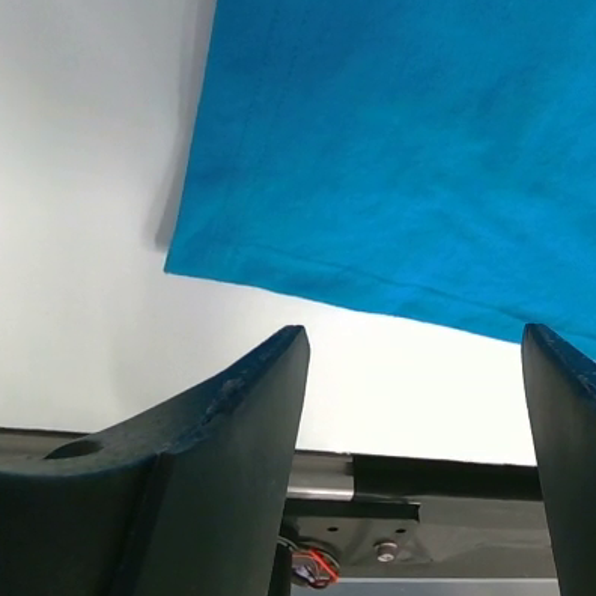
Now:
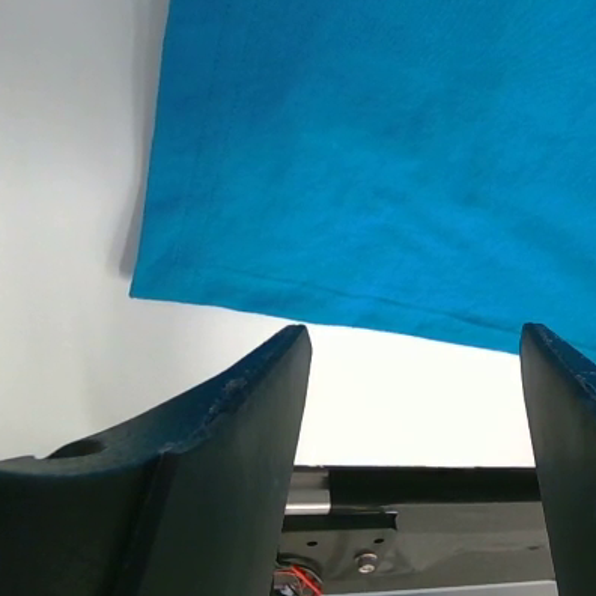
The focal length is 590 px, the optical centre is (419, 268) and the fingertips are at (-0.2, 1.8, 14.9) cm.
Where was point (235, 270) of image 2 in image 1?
[276, 250]
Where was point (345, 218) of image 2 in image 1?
[398, 201]
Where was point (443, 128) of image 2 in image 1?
[515, 109]
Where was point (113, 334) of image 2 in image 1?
[146, 310]
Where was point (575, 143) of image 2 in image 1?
out of view
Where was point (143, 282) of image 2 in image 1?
[179, 257]
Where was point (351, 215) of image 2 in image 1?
[405, 198]
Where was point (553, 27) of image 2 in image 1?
out of view
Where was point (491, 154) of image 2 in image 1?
[564, 140]
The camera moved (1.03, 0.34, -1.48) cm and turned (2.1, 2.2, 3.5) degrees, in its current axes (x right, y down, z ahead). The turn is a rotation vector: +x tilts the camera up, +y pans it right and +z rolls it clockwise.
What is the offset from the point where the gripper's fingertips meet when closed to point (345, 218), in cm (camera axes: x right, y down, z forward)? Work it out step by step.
Match in image 1: (398, 201)
Lens distortion: small
Without the rotation = (398, 201) rotated by (-2.1, -2.2, -3.5) degrees = (372, 225)
Parallax in x = 372 - 345 = 27 px
Pixels from centre = 372 - 419 = -47 px
Depth = (focal length · move right - pixels from centre · move ahead) / parallax = (590 · 1.03 - (-47) · (-1.48)) / 27 = (607.7 - 69.56) / 27 = 538.14 / 27 = 19.9 cm
Right of the camera = (x - centre x) · depth / focal length = (345 - 419) · 19.9 / 590 = -2.5 cm
Down from the camera = (y - centre y) · depth / focal length = (218 - 268) · 19.9 / 590 = -1.7 cm
Offset = (right, down, depth) - fingertips = (-2.5, -1.7, 19.9) - (-0.2, 1.8, 14.9) = (-2.3, -3.5, 5.0) cm
Between the fingers? no
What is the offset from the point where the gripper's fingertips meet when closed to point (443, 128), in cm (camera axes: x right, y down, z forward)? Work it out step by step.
Match in image 1: (515, 109)
Lens distortion: small
Without the rotation = (515, 109) rotated by (-2.1, -2.2, -3.5) degrees = (482, 128)
Parallax in x = 482 - 443 = 39 px
Pixels from centre = 482 - 419 = 63 px
Depth = (focal length · move right - pixels from centre · move ahead) / parallax = (590 · 1.03 - 63 · (-1.48)) / 39 = (607.7 - (-93.24)) / 39 = 700.94 / 39 = 18.0 cm
Right of the camera = (x - centre x) · depth / focal length = (443 - 419) · 18.0 / 590 = 0.7 cm
Down from the camera = (y - centre y) · depth / focal length = (128 - 268) · 18.0 / 590 = -4.3 cm
Offset = (right, down, depth) - fingertips = (0.7, -4.3, 18.0) - (-0.2, 1.8, 14.9) = (0.9, -6.1, 3.1) cm
Between the fingers? no
